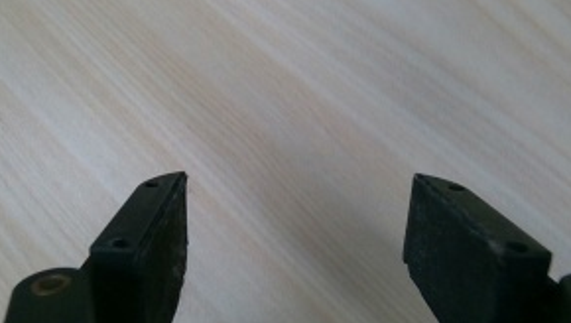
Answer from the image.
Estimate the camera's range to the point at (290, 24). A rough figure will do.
~16 cm
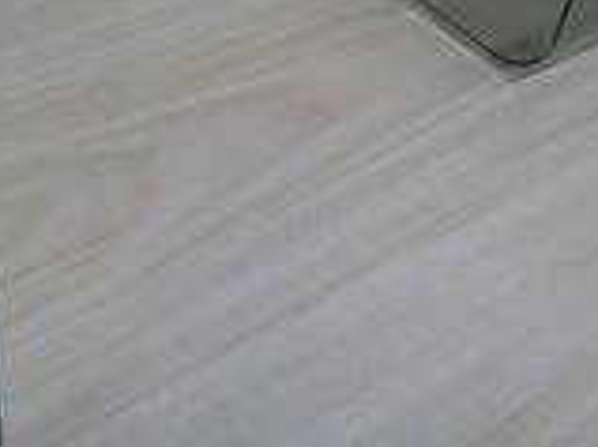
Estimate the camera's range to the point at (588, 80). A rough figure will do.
~26 cm
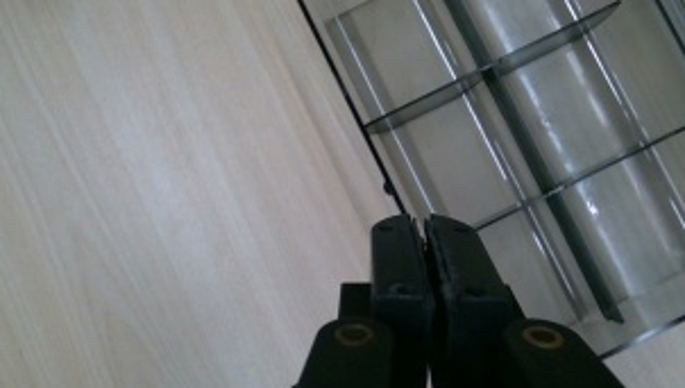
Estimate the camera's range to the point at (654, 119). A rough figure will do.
~22 cm
